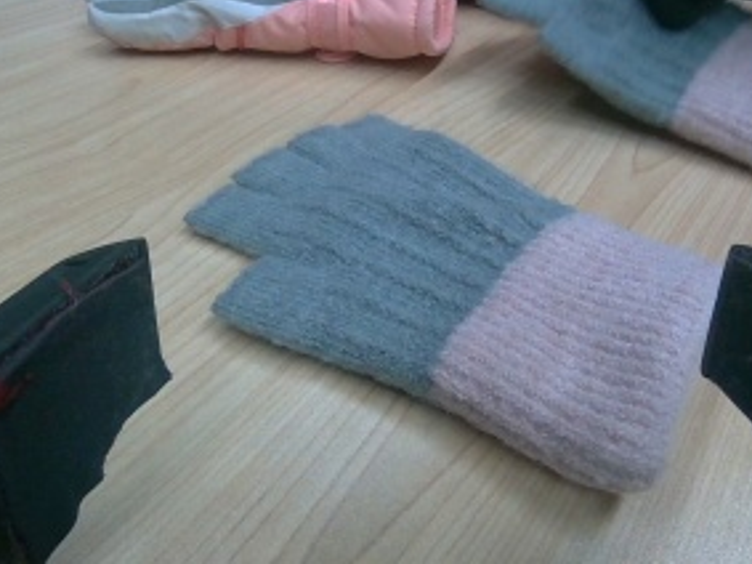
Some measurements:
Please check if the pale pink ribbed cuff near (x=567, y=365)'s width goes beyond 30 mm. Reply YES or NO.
YES
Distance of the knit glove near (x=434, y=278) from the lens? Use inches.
6.5 in
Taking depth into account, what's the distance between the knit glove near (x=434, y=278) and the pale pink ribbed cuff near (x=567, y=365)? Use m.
0.045 m
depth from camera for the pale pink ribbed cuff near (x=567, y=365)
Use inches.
5.3 in
